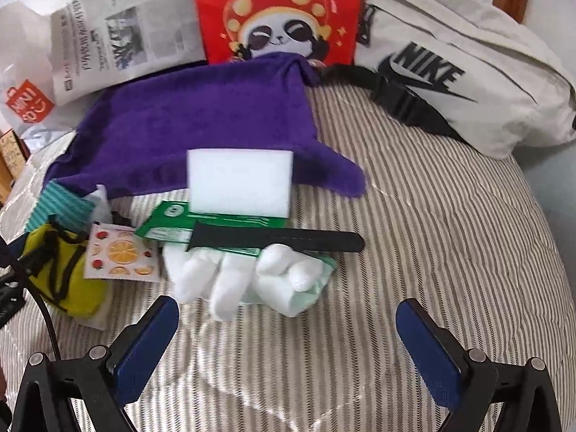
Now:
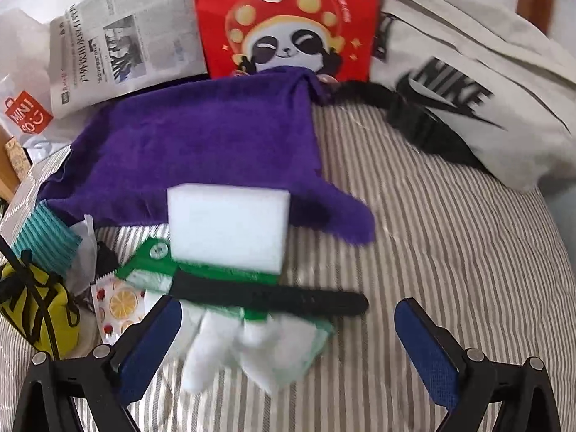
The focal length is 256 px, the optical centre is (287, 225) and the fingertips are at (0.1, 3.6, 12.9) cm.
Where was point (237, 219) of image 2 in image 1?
[250, 172]
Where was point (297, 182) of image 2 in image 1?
[298, 144]
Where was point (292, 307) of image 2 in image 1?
[299, 244]
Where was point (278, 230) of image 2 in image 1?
[285, 183]
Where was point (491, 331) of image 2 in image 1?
[475, 271]
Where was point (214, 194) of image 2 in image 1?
[228, 154]
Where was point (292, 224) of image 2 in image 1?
[294, 181]
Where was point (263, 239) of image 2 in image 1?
[272, 190]
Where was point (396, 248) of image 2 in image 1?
[384, 201]
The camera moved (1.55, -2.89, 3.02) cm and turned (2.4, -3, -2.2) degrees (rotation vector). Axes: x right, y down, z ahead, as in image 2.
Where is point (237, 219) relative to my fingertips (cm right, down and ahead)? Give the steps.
In image 1: (250, 172)
Lens distortion: small
Corrected for the turn = (250, 172) rotated by (-2.4, 3, 2.2) degrees = (266, 182)
Shift in y = 182 - 219 = -37 px
Pixels from centre = 182 - 225 = -43 px
Depth = (focal length * move down - pixels from centre * move ahead) / shift = (256 * (-2.89) - (-43) * 3.02) / (-37) = (-739.84 - (-129.86)) / (-37) = -609.98 / (-37) = 16.5 cm
Right of the camera = (x - centre x) * depth / focal length = (237 - 287) * 16.5 / 256 = -3.2 cm
Down from the camera = (y - centre y) * depth / focal length = (219 - 225) * 16.5 / 256 = -0.4 cm
Offset = (right, down, depth) - fingertips = (-3.2, -0.4, 16.5) - (0.1, 3.6, 12.9) = (-3.3, -4.0, 3.6) cm
Is that point where the fingertips would close? no
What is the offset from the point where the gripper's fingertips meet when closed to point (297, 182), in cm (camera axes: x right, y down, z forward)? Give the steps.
In image 1: (298, 144)
Lens distortion: too large to triangulate
Estimated depth ~ 18.3 cm
Right of the camera = (x - centre x) * depth / focal length = (297 - 287) * 18.3 / 256 = 0.7 cm
Down from the camera = (y - centre y) * depth / focal length = (182 - 225) * 18.3 / 256 = -3.1 cm
Offset = (right, down, depth) - fingertips = (0.7, -3.1, 18.3) - (0.1, 3.6, 12.9) = (0.6, -6.7, 5.4) cm
Is that point where the fingertips would close? no
